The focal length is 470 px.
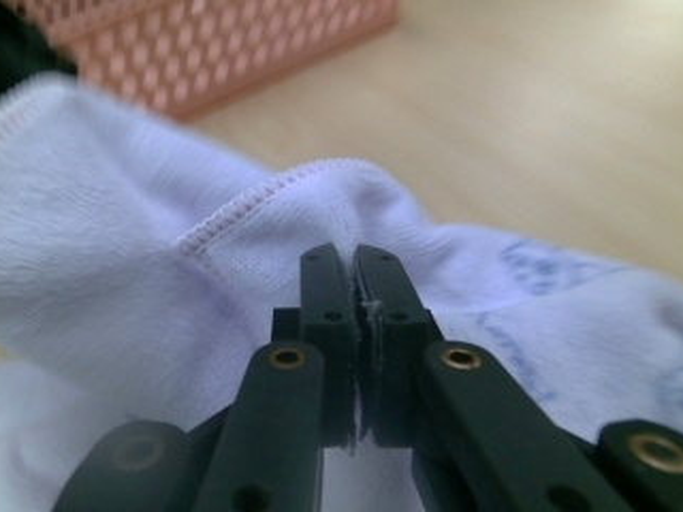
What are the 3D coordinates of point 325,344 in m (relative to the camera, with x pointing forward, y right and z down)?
(0.077, -0.003, 0.015)

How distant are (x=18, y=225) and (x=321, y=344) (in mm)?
81

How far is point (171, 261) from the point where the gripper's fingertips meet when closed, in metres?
0.052

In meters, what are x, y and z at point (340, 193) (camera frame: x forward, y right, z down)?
(0.135, -0.001, -0.018)

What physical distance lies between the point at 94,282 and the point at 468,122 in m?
0.227

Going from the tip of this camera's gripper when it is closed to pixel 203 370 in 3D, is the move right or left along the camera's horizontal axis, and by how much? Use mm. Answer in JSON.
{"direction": "left", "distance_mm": 42}

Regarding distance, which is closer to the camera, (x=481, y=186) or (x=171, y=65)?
(x=481, y=186)

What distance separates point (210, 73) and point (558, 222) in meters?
0.232

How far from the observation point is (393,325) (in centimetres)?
7.8

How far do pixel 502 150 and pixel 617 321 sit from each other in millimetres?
115

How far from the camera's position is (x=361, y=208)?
152 millimetres

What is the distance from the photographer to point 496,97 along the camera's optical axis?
0.943 ft

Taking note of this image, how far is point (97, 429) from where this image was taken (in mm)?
171

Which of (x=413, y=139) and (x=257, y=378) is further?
(x=413, y=139)

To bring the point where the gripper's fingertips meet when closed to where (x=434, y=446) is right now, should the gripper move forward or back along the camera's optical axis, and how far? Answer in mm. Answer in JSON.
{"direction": "back", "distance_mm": 42}

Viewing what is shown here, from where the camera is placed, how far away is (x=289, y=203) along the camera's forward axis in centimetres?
12.6

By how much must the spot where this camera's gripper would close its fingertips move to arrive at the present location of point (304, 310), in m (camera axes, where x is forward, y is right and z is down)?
(-0.031, -0.006, 0.003)

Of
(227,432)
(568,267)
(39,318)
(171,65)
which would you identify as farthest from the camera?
(171,65)

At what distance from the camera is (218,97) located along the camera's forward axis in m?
0.321

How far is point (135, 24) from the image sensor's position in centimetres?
26.1

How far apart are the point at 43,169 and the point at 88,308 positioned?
0.038 metres

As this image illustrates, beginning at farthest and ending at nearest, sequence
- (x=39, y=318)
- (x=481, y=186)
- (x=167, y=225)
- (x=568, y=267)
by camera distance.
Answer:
(x=481, y=186), (x=568, y=267), (x=167, y=225), (x=39, y=318)

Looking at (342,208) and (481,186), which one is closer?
(342,208)

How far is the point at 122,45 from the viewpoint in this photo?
265mm

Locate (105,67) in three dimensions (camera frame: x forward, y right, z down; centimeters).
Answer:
(26.6, -14.2, -11.4)

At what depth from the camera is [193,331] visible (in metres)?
0.138

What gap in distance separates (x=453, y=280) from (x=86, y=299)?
13.1 centimetres
